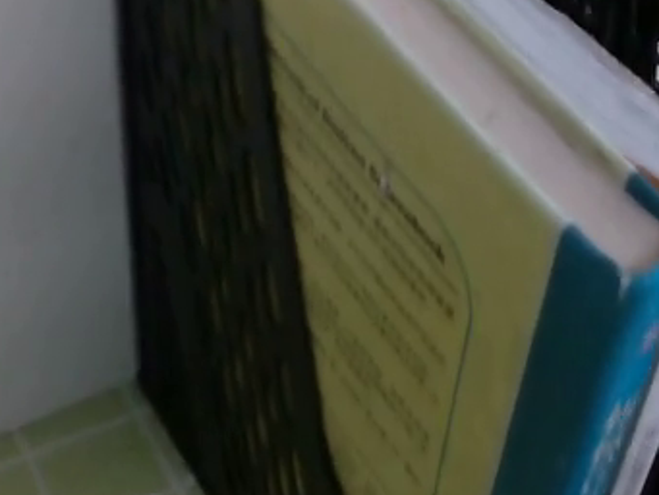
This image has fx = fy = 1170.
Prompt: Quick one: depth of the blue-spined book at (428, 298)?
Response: About 26.4 cm.

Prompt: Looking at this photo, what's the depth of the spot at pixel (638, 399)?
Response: About 22.9 cm.

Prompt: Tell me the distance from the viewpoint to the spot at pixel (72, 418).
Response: About 51.8 cm.

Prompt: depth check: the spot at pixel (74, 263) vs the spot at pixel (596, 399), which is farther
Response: The spot at pixel (74, 263).

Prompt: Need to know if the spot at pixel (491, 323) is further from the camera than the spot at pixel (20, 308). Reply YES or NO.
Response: NO.

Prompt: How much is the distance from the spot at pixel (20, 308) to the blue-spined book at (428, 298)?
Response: About 25.1 cm.

